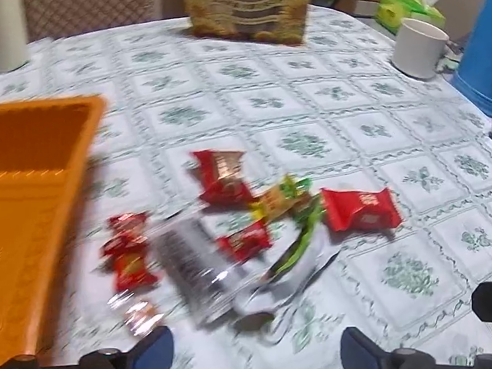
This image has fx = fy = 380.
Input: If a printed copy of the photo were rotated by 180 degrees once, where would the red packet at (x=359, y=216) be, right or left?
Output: Left.
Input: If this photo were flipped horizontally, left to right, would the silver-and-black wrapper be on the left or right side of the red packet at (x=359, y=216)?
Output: Right.
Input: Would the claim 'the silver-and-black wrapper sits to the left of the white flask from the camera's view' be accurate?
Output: No.
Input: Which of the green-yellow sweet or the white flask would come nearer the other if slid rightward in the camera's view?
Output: The white flask.
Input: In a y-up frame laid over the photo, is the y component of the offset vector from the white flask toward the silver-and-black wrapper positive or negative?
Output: Negative.
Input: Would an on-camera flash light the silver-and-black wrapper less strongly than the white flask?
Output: No.
